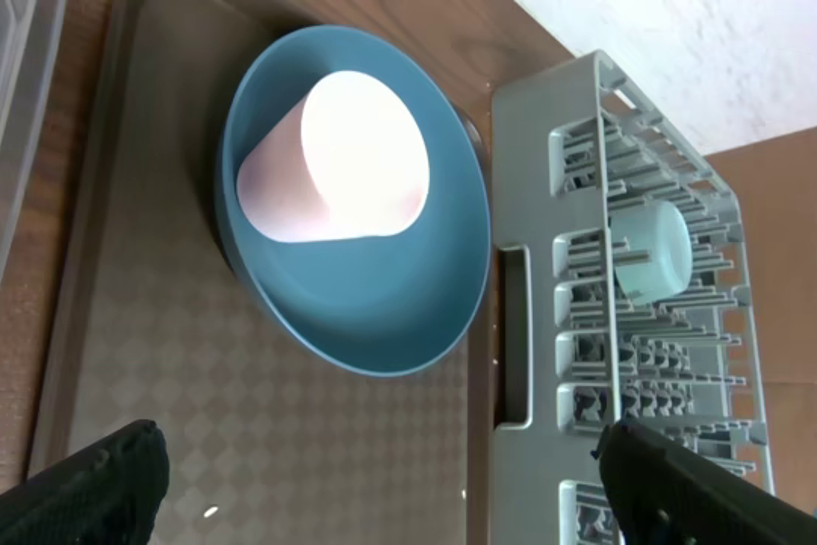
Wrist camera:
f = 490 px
Q: how far are the fingertips from the dishwasher rack at pixel [611, 361]?
A. 18cm
B. 31cm
=> B.
